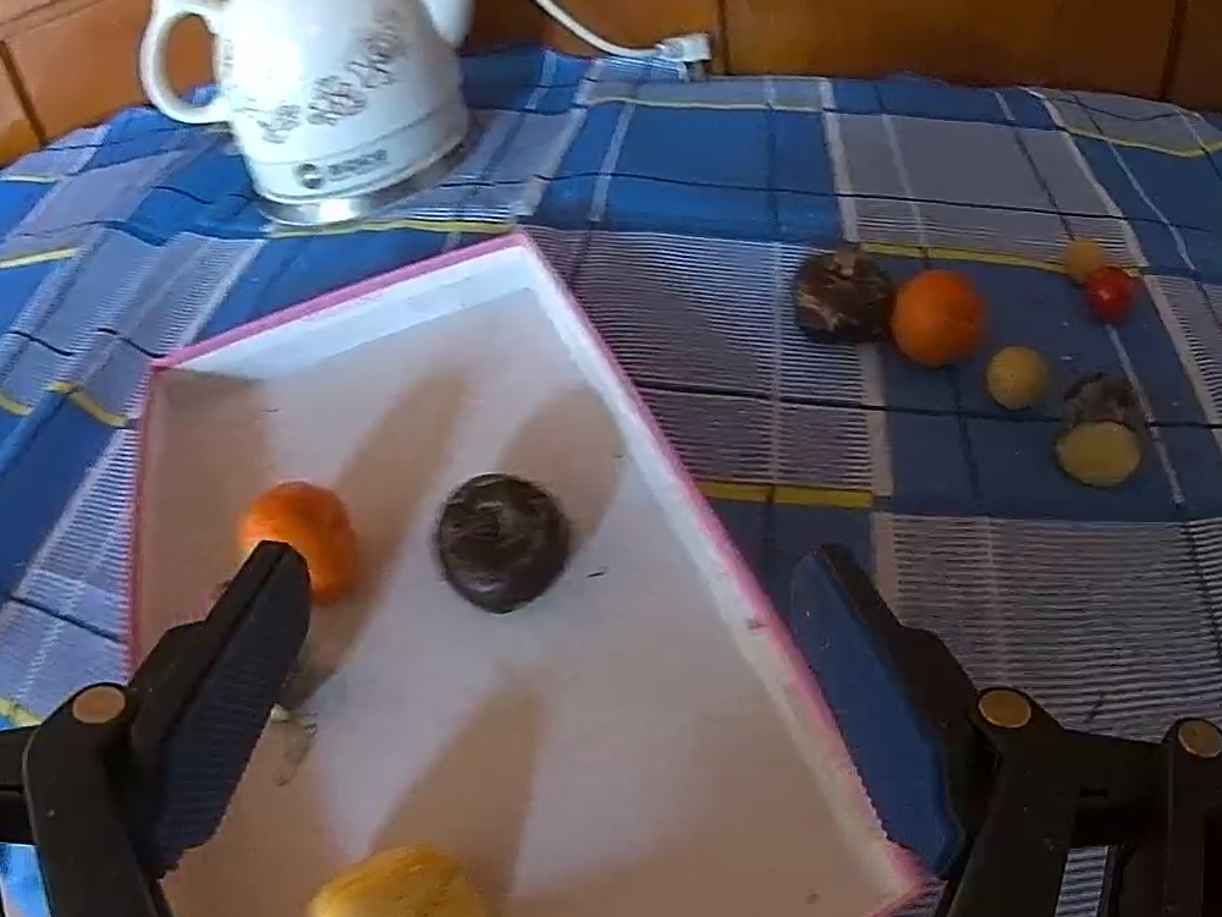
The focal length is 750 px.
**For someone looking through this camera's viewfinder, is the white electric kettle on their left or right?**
left

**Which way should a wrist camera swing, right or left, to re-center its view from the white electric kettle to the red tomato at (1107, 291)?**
right

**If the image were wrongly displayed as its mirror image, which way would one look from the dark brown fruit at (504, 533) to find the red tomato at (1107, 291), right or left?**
left

